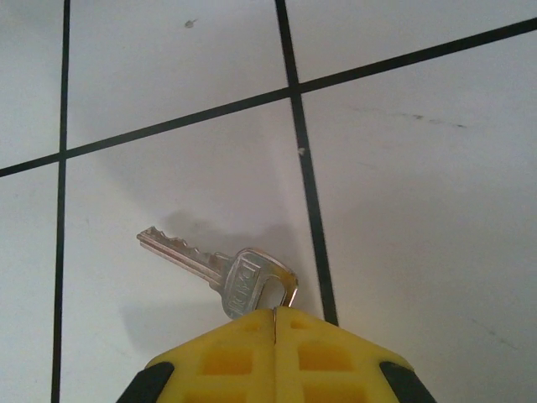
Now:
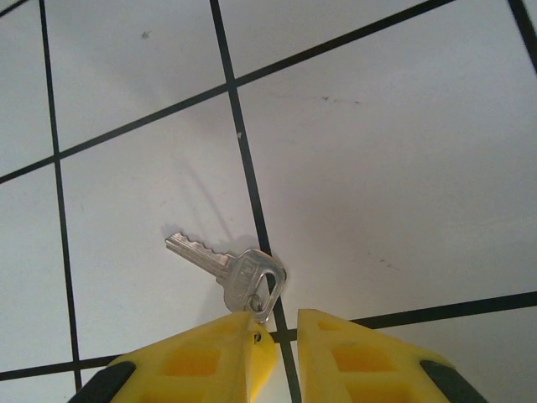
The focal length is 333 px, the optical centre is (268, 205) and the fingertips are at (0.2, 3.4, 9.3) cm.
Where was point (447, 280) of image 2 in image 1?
out of view
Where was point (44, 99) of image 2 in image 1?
[55, 88]
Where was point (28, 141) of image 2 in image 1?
[30, 135]
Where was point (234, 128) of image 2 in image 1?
[295, 141]
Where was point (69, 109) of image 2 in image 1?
[85, 102]
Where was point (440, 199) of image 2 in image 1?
out of view
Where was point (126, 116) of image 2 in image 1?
[155, 116]
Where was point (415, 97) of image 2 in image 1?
out of view
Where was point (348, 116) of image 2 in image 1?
[448, 141]
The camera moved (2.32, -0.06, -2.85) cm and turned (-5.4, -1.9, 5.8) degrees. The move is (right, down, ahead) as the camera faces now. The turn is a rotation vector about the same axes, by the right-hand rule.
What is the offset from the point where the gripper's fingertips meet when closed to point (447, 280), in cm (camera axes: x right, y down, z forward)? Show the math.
In image 1: out of view, so can't triangulate
Estimated depth ≈ 10.2 cm
Right of the camera = (x − centre x) × depth / focal length = (447 − 268) × 10.2 / 333 = 5.5 cm
Down from the camera = (y − centre y) × depth / focal length = (280 − 205) × 10.2 / 333 = 2.3 cm
Offset = (right, down, depth) − fingertips = (5.5, 2.3, 10.2) − (0.2, 3.4, 9.3) = (5.3, -1.1, 0.9) cm
If I closed now, would that point be between the fingertips? no
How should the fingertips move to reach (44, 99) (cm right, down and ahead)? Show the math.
In image 1: (55, 88)
Lens distortion: small
With the camera's turn undone = (55, 88) rotated by (5.4, 1.9, -5.8) degrees = (51, 77)
Parallax in y = 77 − 99 = -22 px
Pixels from centre = 77 − 205 = -128 px
Depth = (focal length × move down − pixels from centre × move ahead) / parallax = (333 × (-0.06) − (-128) × (-2.85)) / (-22) = (-19.98 − 364.8) / (-22) = -384.78 / (-22) = 17.5 cm
Right of the camera ≈ -12.0 cm
Down from the camera ≈ -5.6 cm
Offset = (right, down, depth) − fingertips = (-12.0, -5.6, 17.5) − (0.2, 3.4, 9.3) = (-12.2, -9.0, 8.2) cm
If I closed now, would that point be between the fingertips? no
